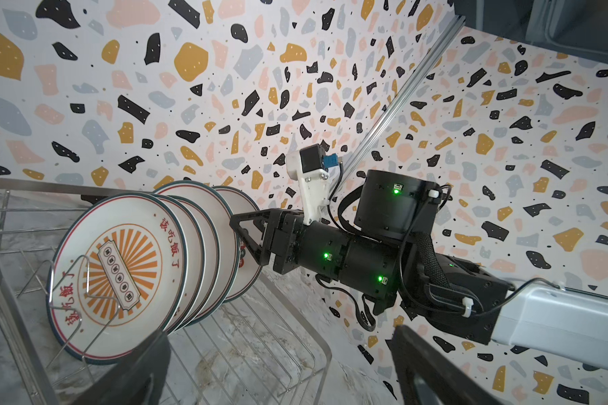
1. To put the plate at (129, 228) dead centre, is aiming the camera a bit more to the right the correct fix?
no
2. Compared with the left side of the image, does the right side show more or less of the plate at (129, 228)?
less
